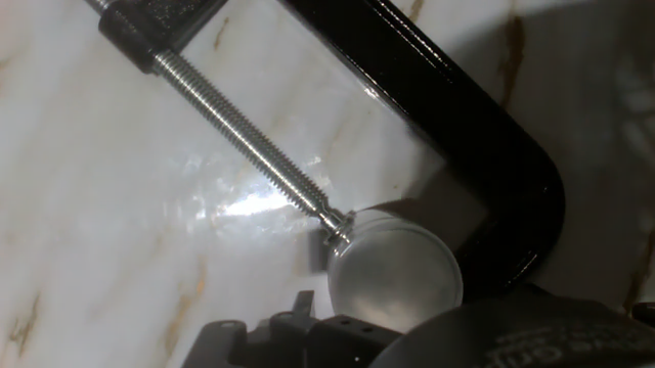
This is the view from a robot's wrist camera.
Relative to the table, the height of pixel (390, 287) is 0.069 meters.
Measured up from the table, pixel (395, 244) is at 0.073 meters.
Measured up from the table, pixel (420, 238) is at 0.076 meters.
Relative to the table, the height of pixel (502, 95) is 0.000 meters.
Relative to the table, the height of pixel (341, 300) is 0.067 meters.
